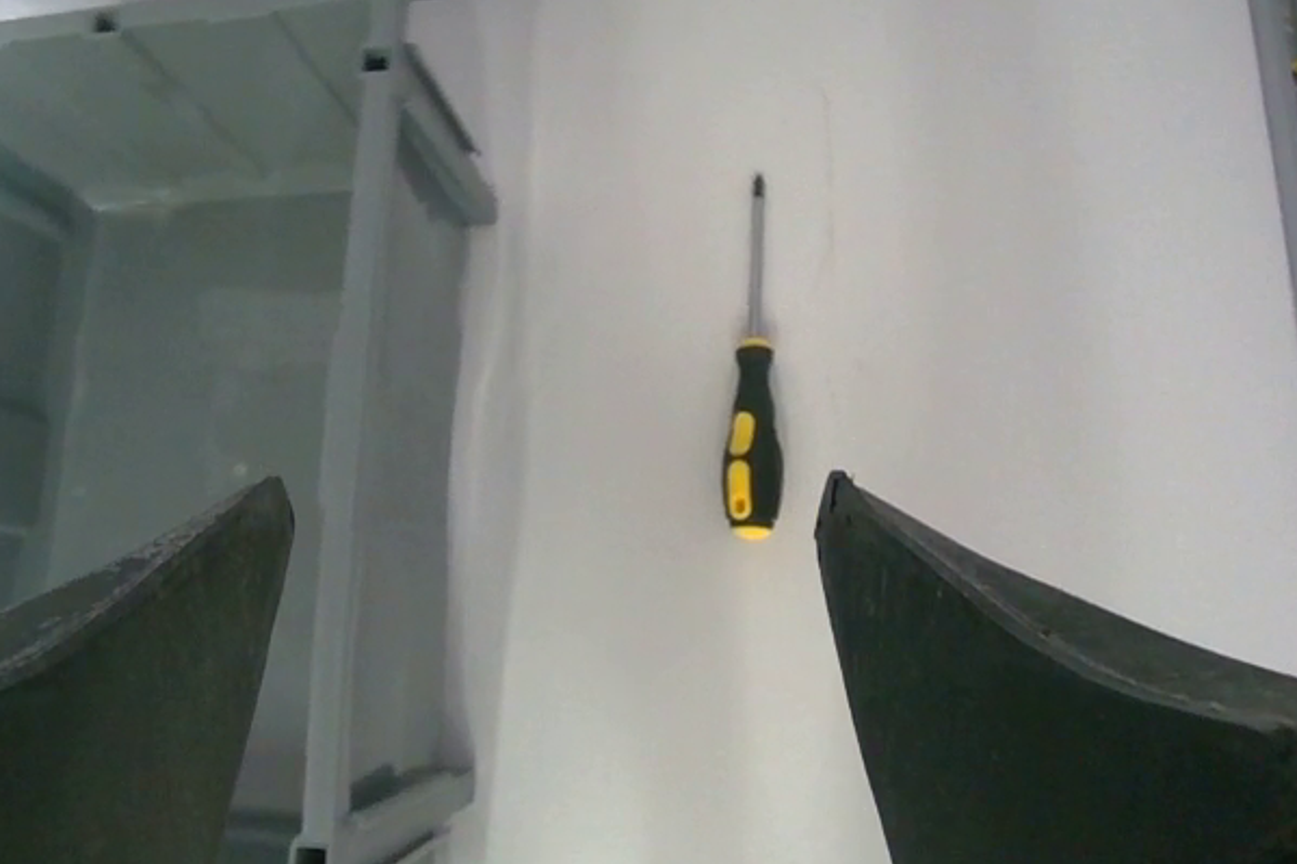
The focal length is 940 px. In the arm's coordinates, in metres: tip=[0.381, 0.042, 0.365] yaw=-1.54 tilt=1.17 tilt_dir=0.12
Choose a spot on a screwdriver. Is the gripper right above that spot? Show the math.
Screwdriver: at (754, 451)
Going straight down, the gripper lands at: (702, 600)
Offset right in the picture ≈ 0.030 m
Offset up in the picture ≈ 0.071 m
Picture right, in the arm's axes = (cos(yaw), sin(yaw)) = (cos(-1.54), sin(-1.54)) = (0.031, -1.000)
Picture up, in the arm's axes = (-sin(yaw), cos(yaw)) = (1.000, 0.031)
Move = offset right × picture right + offset up × picture up = 0.030 × (0.031, -1.000) + 0.071 × (1.000, 0.031) = (0.072, -0.028) m
New position = tip + move = (0.381, 0.042) + (0.072, -0.028) = (0.453, 0.014) m
Distance to move = √(0.072² + (-0.028)²) = 0.077 m
Lined up (within 0.02 m)? 0.077 ≥ 0.02, so no
